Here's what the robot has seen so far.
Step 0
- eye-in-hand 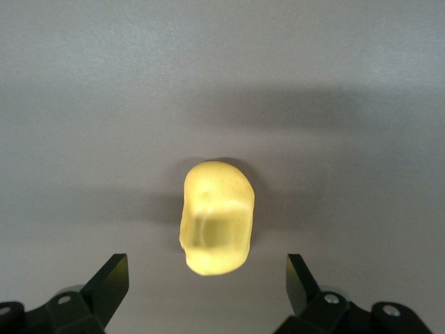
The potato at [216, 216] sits 7in from the camera.
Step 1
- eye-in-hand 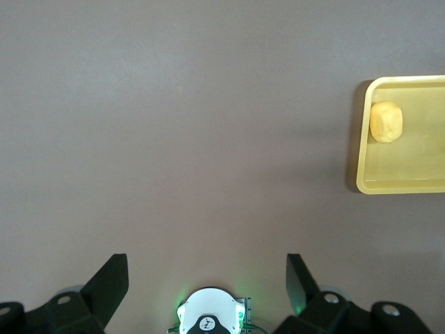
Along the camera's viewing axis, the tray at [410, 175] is 25in out.
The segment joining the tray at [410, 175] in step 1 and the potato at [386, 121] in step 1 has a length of 7in.
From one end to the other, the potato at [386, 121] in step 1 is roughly 3in.
